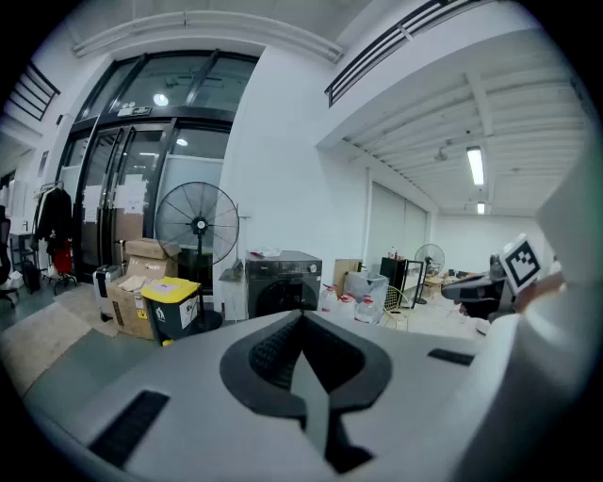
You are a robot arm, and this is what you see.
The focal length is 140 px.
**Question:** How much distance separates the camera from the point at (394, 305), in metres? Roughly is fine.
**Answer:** 2.43

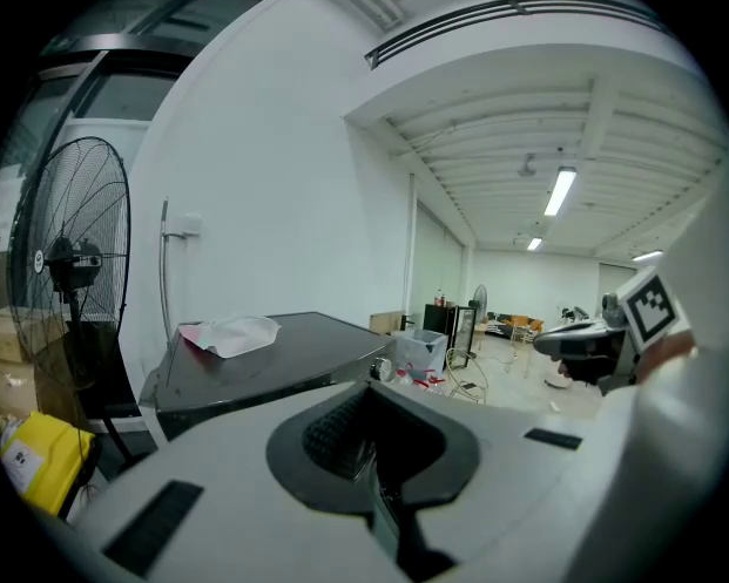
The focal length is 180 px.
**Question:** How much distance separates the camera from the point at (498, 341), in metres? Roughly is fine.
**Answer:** 4.10

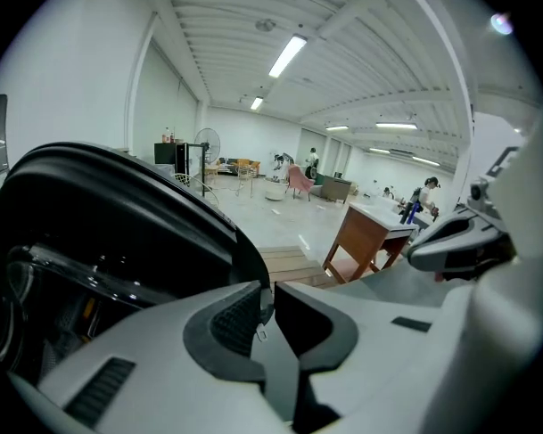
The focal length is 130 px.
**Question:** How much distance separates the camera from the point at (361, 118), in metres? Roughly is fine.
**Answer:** 3.47

